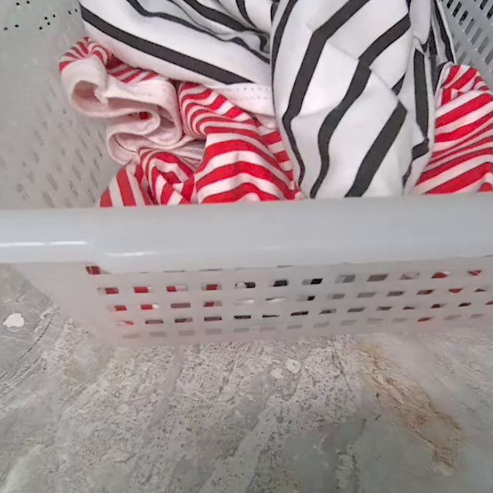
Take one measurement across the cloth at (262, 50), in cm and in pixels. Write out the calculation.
Real size ≈ 12.5 cm
Edge pixels: (163, 76), (436, 6)
Apparent size = √((436 − 163)² + (76 − 6)²) = 282 px
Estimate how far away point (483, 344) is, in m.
0.220
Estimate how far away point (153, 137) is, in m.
0.237
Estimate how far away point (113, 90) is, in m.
0.221
